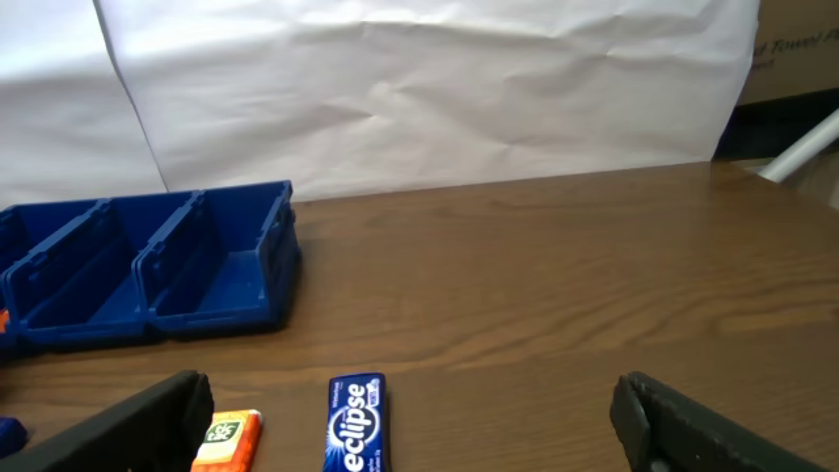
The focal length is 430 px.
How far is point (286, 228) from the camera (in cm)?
43.0
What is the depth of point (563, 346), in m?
0.343
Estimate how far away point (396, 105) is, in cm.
56.9
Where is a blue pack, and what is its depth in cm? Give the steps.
Pixel: (357, 424)
Edges: (328, 422), (387, 422)
Span in pixels = 387 - 328 = 59 px
Physical span ≈ 3.6 cm
Distance from the camera = focal length * physical span / span in pixels = 430 * 3.6 / 59 = 26.2 cm
